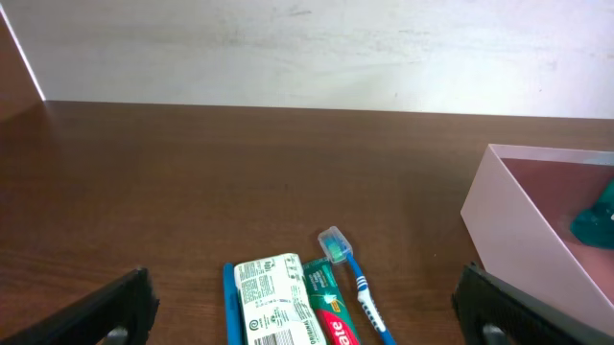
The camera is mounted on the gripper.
(1) From where the fingers are now, what move reaches the toothpaste tube at 327,302? Give all three directions.
(a) right: 16mm, down: 130mm and forward: 107mm (b) right: 16mm, up: 130mm and forward: 107mm
Solution: a
(2) Does the ray from the fingers go within 50mm of the toothbrush at 333,242?
(a) No (b) Yes
Solution: a
(3) Forward gap along the approach axis between gripper tips and the toothbrush at 333,242?
(a) 80mm (b) 173mm
Solution: b
